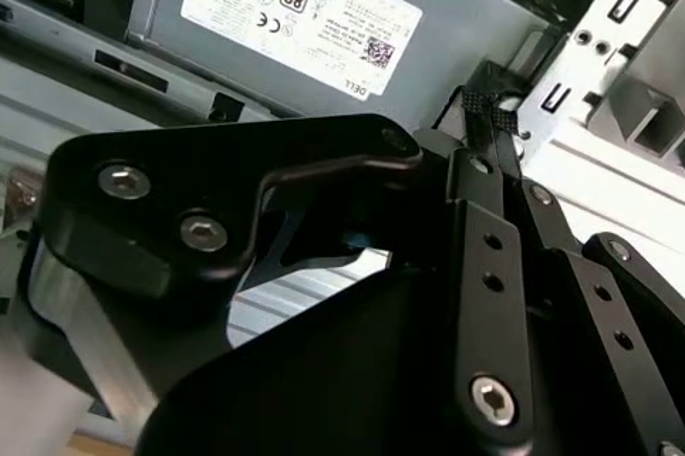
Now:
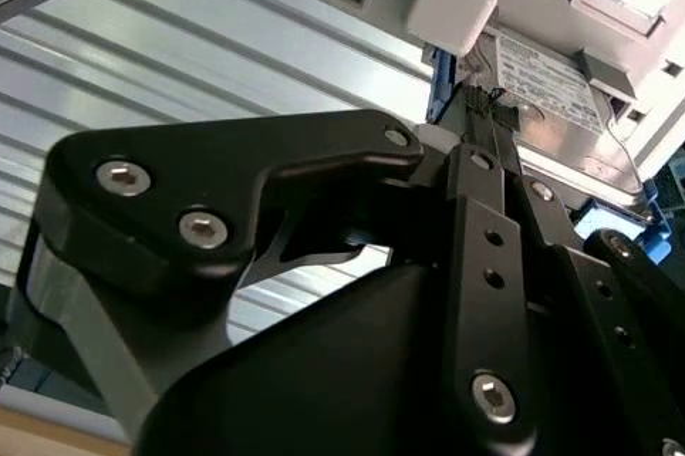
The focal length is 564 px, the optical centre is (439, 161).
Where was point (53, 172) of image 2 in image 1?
on the gripper
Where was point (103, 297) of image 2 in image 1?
on the gripper
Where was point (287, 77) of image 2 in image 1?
hidden
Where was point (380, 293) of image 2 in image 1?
on the gripper
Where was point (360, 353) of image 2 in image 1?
on the gripper
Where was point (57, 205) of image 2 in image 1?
on the gripper
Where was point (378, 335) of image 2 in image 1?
on the gripper
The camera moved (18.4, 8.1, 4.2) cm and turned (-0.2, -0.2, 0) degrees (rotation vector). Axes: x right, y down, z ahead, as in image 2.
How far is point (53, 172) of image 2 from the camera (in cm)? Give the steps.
Match in image 1: it moves with the camera, so can't triangulate
Depth by eye ≈ 6.9 cm
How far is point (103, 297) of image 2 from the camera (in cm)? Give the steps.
Match in image 1: it moves with the camera, so can't triangulate
Depth by eye ≈ 6.8 cm
